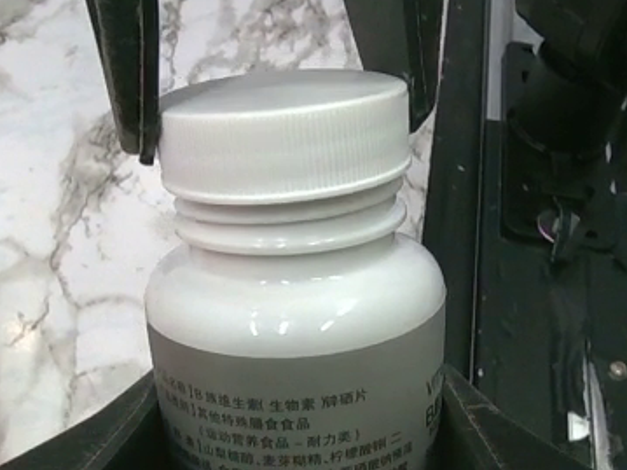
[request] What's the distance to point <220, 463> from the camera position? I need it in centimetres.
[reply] 10.1 cm
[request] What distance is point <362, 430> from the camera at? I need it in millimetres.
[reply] 98 mm
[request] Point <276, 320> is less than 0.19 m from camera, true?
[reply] yes
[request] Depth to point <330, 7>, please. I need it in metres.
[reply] 0.557 m
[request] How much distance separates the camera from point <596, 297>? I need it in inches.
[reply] 15.2 in
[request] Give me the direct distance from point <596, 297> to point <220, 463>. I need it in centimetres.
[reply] 33.6 cm
